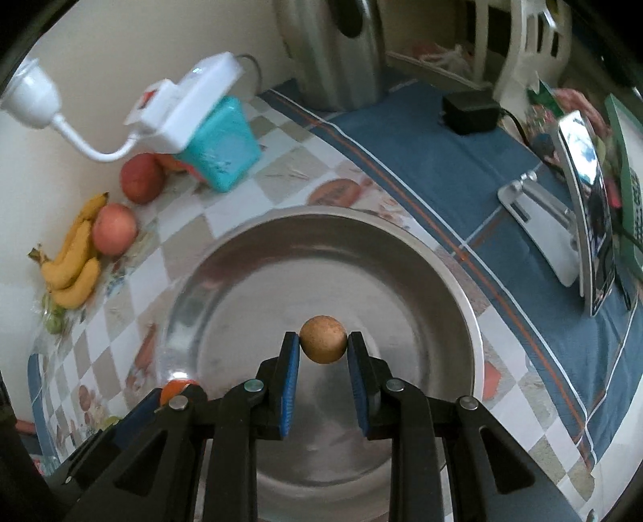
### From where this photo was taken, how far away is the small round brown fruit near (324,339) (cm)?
11.9

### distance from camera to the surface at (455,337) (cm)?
12.2

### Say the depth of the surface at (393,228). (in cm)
14.9

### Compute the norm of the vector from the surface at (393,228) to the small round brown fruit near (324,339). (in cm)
8.1

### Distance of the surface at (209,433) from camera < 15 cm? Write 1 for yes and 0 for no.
1

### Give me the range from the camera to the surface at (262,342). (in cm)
17.2

